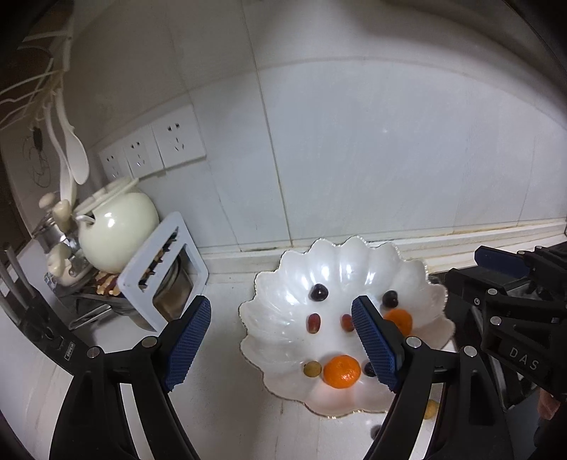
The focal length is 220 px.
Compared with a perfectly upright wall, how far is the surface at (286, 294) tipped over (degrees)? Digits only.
41
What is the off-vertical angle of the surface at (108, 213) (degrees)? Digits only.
17
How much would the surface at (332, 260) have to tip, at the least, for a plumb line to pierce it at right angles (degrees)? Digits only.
47
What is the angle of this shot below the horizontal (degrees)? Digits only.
33
